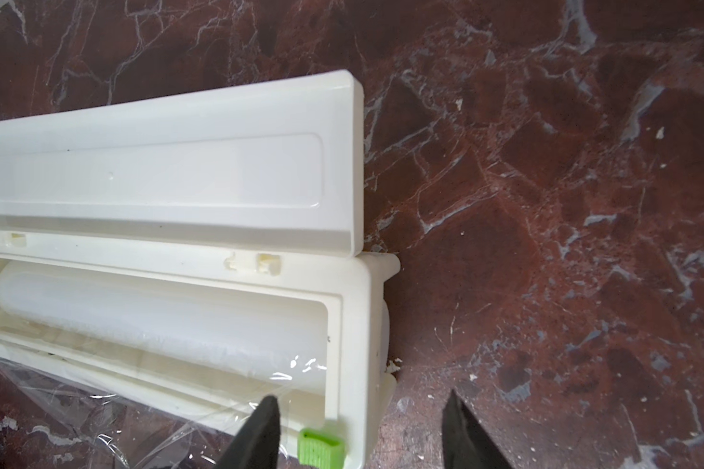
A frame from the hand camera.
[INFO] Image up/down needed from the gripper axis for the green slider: Down
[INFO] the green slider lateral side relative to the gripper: Left
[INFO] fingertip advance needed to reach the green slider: 2.2 centimetres
